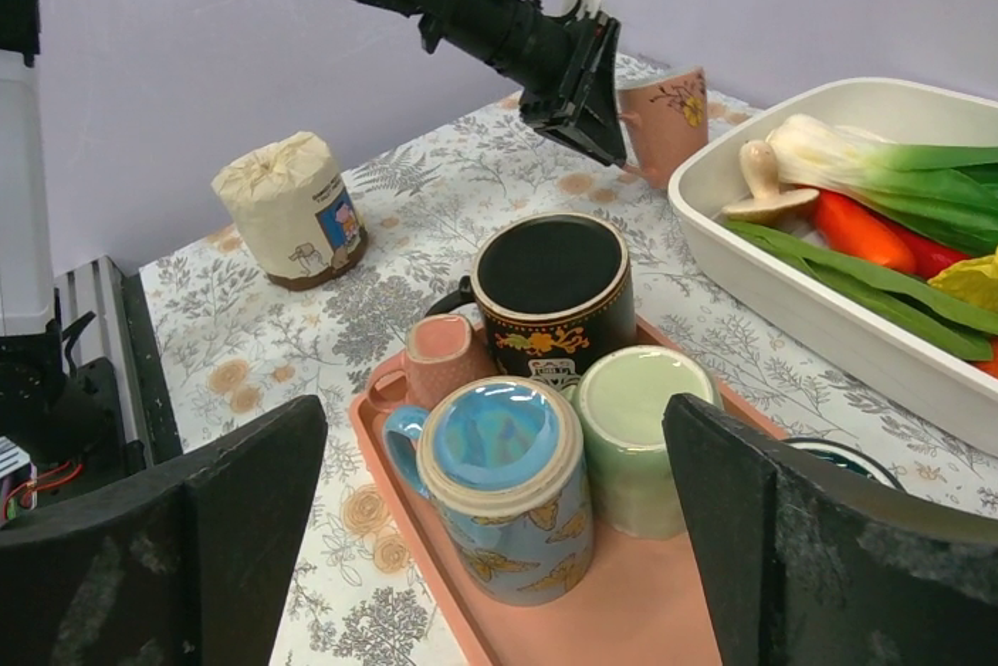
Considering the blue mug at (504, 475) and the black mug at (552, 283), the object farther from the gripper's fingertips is the black mug.
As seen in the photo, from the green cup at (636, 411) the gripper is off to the left.
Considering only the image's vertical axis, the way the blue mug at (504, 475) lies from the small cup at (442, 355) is down.
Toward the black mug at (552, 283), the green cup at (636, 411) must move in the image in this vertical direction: up.
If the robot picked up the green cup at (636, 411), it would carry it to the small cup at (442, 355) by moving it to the left in the frame.
